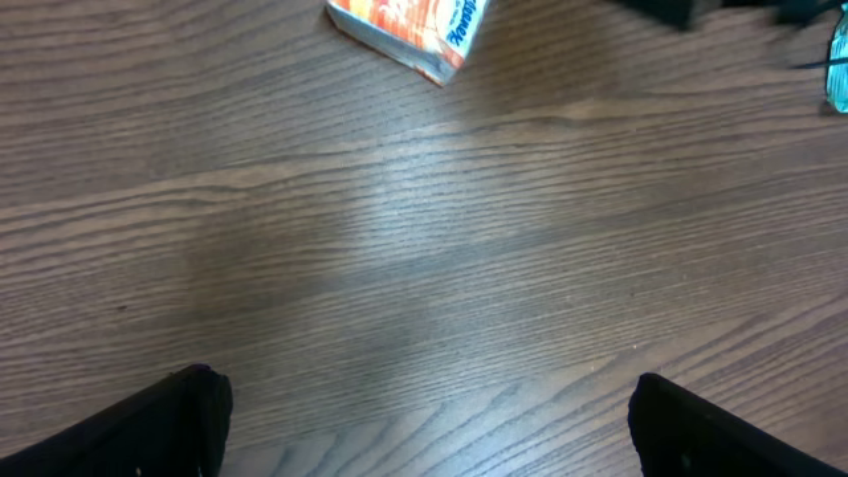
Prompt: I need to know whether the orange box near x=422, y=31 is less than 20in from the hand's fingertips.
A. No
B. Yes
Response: B.

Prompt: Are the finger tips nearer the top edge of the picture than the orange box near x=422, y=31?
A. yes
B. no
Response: B.

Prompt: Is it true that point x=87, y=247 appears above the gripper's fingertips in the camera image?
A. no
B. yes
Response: B.

